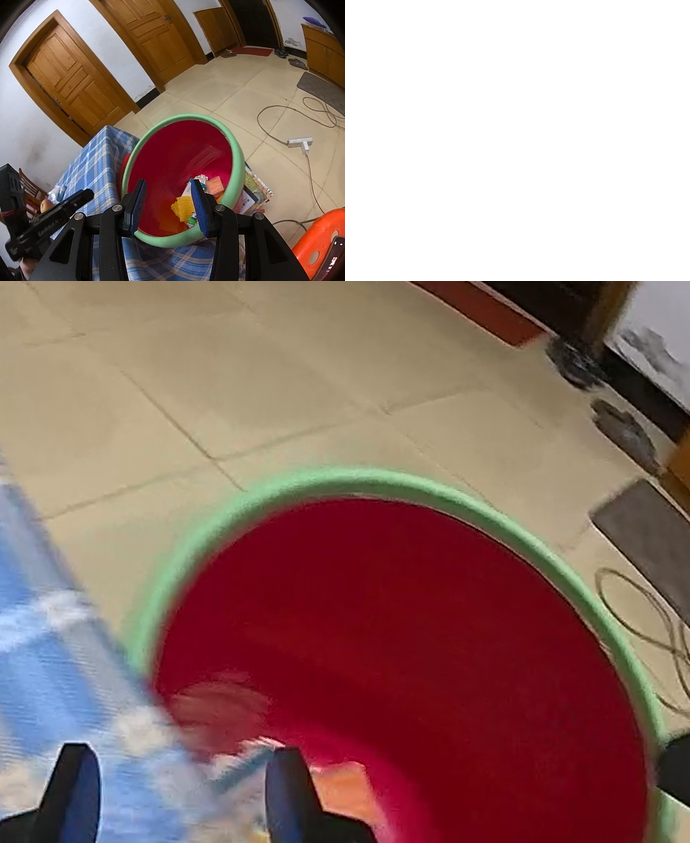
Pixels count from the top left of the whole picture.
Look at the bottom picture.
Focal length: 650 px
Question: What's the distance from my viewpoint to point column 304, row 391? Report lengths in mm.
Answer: 1418 millimetres from the camera.

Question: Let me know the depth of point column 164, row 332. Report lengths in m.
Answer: Its depth is about 1.409 metres.

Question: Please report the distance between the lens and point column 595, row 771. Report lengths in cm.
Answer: Close to 29.1 centimetres.

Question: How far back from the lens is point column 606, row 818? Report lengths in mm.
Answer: Maybe 267 millimetres.

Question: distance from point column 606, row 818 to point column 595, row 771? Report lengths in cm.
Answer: Somewhere around 2.9 centimetres.

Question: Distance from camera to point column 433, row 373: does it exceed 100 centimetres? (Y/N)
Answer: Y.

